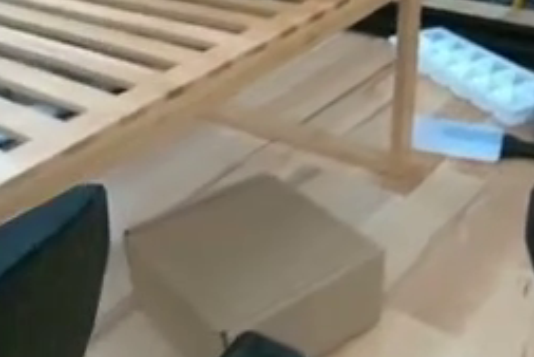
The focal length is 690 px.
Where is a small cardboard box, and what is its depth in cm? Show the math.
Location: (245, 262)
Opposite edges: (154, 322), (360, 235)
Size in pixels = sqrt((360 - 154)^2 + (322 - 235)^2) = 224 px
Real size ≈ 12.7 cm
Distance = focal length * real size / size in pixels = 690 * 12.7 / 224 = 39.1 cm
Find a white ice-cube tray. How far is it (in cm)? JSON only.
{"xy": [503, 87], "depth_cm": 64.4}
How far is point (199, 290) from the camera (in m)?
0.355
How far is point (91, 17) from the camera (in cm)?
38.5
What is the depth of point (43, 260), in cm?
8.1
